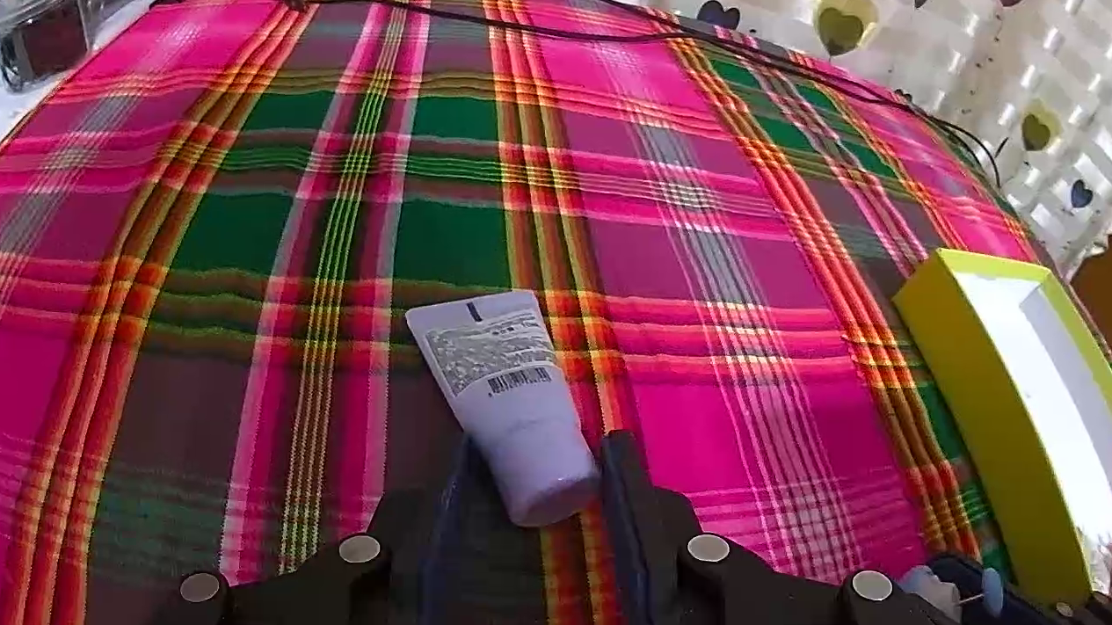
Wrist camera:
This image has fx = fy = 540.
[INFO] the lavender tube grip opening (cm): 2.8
[INFO] the lavender tube camera depth (cm): 13.0
